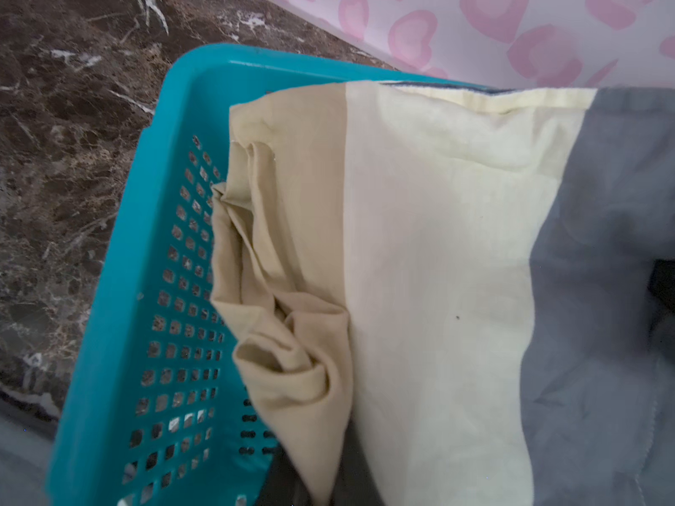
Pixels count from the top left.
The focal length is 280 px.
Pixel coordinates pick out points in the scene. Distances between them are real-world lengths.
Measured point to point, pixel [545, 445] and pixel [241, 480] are 0.159 m apart.
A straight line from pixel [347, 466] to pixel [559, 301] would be 0.114 m long.
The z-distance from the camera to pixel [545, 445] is 0.126 m.
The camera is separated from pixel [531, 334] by 0.123 m.
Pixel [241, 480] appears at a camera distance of 0.166 m.
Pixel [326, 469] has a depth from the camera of 0.062 m.
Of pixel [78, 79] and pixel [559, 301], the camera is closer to pixel [559, 301].
